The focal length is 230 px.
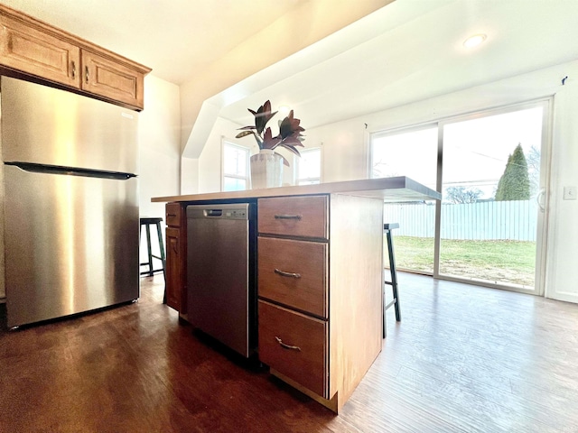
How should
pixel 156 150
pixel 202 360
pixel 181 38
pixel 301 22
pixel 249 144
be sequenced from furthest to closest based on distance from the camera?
1. pixel 249 144
2. pixel 156 150
3. pixel 181 38
4. pixel 301 22
5. pixel 202 360

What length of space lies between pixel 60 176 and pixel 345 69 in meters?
2.84

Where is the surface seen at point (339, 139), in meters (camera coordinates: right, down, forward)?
(0.91, -1.40, 4.15)

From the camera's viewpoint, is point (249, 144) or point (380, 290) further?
point (249, 144)

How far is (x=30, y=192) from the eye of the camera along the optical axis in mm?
1586

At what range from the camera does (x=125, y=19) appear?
1994 mm

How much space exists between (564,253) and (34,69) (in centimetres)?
489

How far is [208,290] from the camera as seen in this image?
1322 mm

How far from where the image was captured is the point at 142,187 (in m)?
2.84

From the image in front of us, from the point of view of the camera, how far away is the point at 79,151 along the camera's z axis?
1.76 metres

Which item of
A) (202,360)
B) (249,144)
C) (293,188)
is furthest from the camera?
(249,144)

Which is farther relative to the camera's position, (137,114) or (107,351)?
(137,114)

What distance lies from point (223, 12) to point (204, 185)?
7.46ft

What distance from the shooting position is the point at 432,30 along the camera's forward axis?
1971 millimetres

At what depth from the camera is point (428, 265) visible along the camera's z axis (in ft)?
10.7

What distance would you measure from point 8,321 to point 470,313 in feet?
11.2

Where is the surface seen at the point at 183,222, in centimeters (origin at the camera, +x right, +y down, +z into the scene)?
(-72, 4, 156)

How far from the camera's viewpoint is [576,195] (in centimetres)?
228

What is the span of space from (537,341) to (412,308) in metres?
0.74

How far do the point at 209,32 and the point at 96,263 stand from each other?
90.3 inches

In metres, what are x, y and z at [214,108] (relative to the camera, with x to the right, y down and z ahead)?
(-0.94, -1.36, 2.88)

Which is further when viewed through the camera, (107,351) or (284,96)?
(284,96)

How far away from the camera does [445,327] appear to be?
165cm
